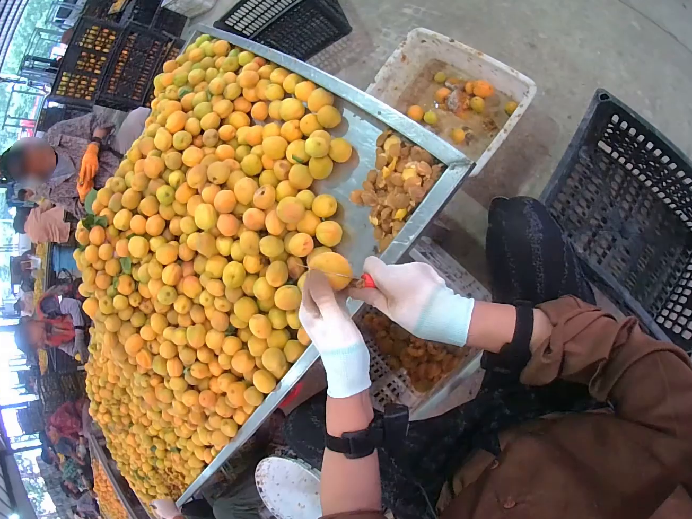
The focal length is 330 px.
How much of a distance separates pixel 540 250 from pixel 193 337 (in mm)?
651

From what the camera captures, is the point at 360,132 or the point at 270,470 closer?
the point at 360,132

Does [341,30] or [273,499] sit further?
[341,30]

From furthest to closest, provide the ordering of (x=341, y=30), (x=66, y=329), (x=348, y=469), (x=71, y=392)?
(x=71, y=392) → (x=66, y=329) → (x=341, y=30) → (x=348, y=469)

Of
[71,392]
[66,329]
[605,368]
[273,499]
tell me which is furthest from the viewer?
[71,392]

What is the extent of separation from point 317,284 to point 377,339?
61.5 centimetres

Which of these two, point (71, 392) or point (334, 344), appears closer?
point (334, 344)

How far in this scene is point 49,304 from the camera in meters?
1.24

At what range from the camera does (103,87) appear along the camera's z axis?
1060mm

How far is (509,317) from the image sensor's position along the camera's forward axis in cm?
33.1

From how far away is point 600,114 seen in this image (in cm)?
45.6

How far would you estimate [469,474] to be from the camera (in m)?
0.38

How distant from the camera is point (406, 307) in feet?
1.14

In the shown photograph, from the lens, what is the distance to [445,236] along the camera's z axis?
861mm

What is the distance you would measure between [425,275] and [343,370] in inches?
5.57

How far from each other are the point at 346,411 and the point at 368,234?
0.977 ft

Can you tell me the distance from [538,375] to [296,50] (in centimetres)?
126.4

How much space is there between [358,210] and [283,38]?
89.4 cm

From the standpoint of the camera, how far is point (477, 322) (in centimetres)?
33.8

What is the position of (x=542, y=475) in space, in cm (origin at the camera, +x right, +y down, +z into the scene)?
(20.0, 21.5, 22.9)

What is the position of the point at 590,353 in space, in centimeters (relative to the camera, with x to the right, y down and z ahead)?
(26.4, 9.9, 26.7)

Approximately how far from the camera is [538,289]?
34.1 cm

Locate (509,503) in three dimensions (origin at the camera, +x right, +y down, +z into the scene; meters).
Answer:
(0.161, 0.235, 0.220)
